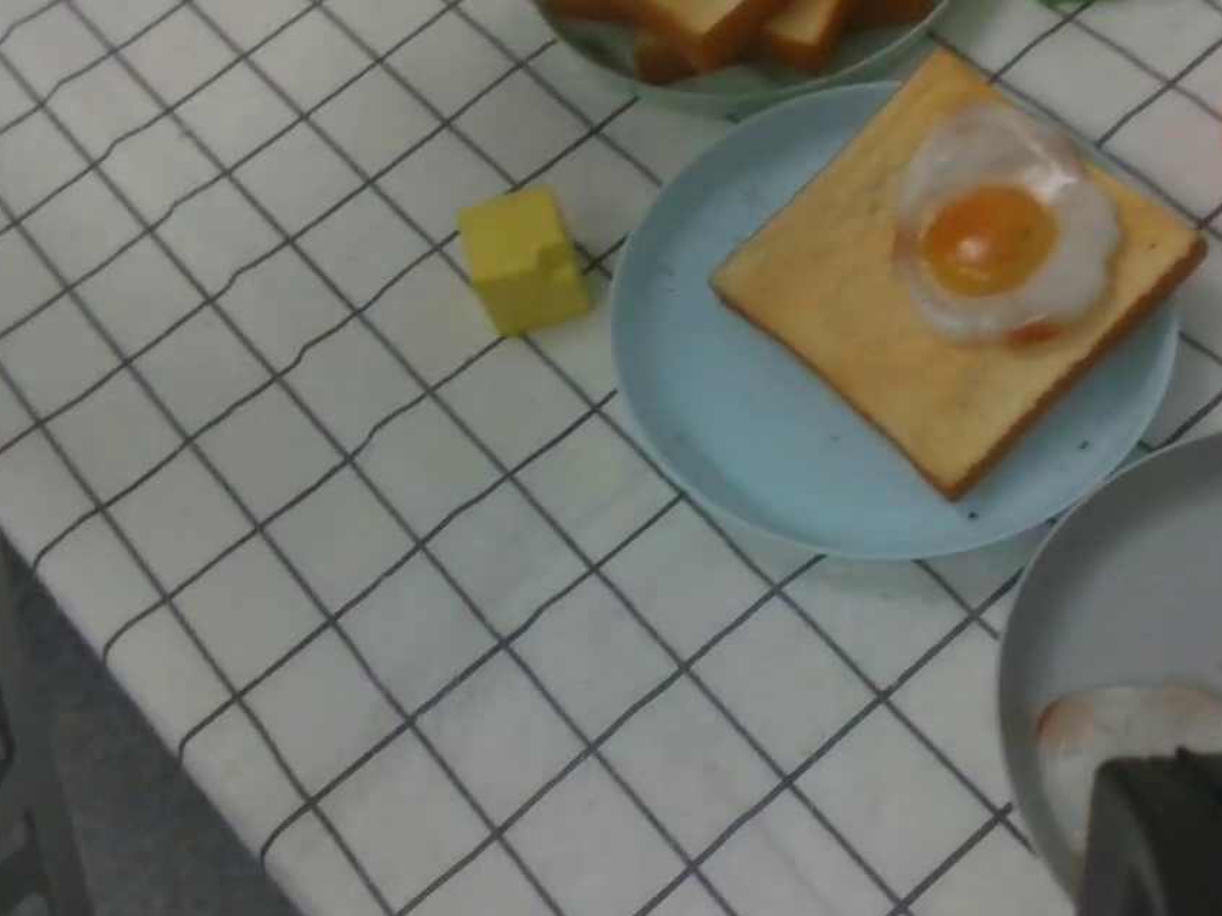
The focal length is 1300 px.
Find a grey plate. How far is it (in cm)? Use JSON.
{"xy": [1160, 580], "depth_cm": 39.9}
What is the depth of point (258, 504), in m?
0.468
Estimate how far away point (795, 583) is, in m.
0.421
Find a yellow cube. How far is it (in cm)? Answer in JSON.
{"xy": [515, 239], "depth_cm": 45.3}
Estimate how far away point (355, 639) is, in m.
0.440
